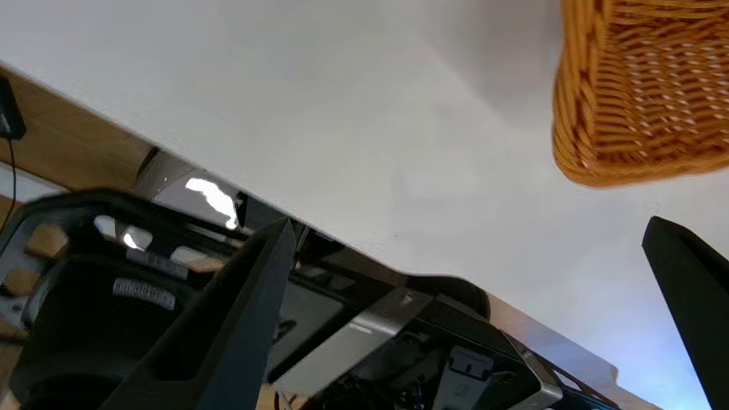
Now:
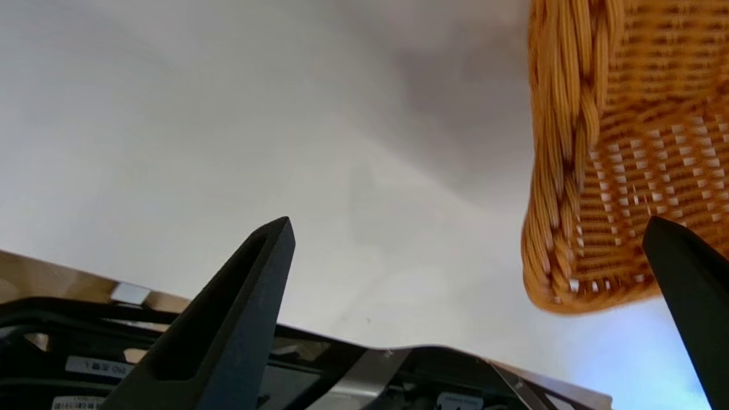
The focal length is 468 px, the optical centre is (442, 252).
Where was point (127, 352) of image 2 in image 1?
[178, 251]
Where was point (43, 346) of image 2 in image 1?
[110, 230]
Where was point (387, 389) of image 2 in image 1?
[404, 333]
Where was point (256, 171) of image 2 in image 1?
[319, 59]
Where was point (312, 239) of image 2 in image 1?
[358, 139]
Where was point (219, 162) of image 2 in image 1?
[290, 46]
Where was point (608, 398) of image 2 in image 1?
[613, 371]
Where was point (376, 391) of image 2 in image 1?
[393, 329]
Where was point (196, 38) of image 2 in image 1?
out of view
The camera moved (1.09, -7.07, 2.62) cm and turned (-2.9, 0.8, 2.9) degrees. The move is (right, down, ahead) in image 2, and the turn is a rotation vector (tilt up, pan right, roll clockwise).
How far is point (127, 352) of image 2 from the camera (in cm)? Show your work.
Match in image 1: (178, 251)
Lens distortion: small
Corrected for the turn = (178, 251) rotated by (2.9, -0.8, -2.9) degrees = (169, 241)
Disparity in y = 241 - 352 = -111 px
Pixels from centre = 241 - 252 = -11 px
Depth = (focal length * move down - pixels from centre * move ahead) / disparity = (468 * (-7.07) - (-11) * 2.62) / (-111) = (-3308.76 - (-28.82)) / (-111) = -3279.94 / (-111) = 29.5 cm
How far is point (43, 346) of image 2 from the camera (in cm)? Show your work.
Match in image 1: (110, 230)
Lens distortion: small
Corrected for the turn = (110, 230) rotated by (2.9, -0.8, -2.9) degrees = (98, 223)
Disparity in y = 223 - 346 = -123 px
Pixels from centre = 223 - 252 = -29 px
Depth = (focal length * move down - pixels from centre * move ahead) / disparity = (468 * (-7.07) - (-29) * 2.62) / (-123) = (-3308.76 - (-75.98)) / (-123) = -3232.78 / (-123) = 26.3 cm
